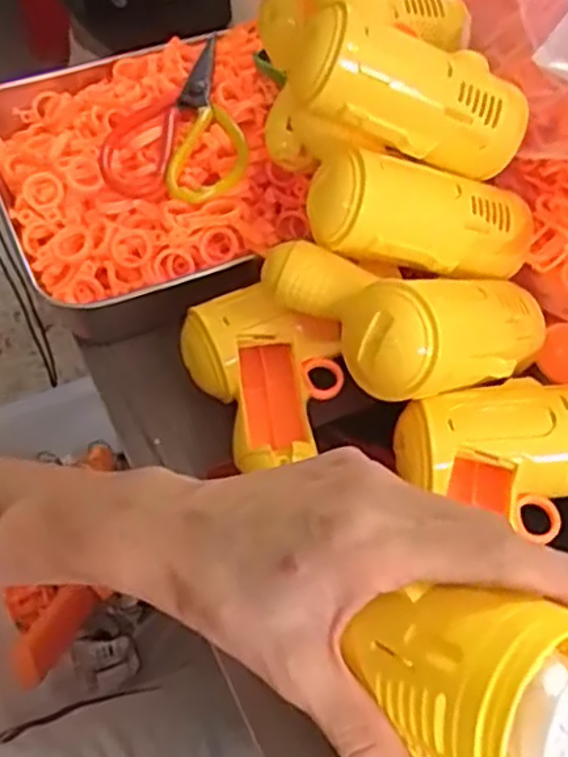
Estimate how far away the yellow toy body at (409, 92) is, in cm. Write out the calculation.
Edge pixels: (297, 49), (523, 138)
True size ≈ 13.3 cm
Apparent size = √((523 - 297)² + (138 - 49)²) = 243 px
Focal length ≈ 770 px
Distance = focal length · true size / apparent size = 770 · 13.3 / 243 = 42.1 cm
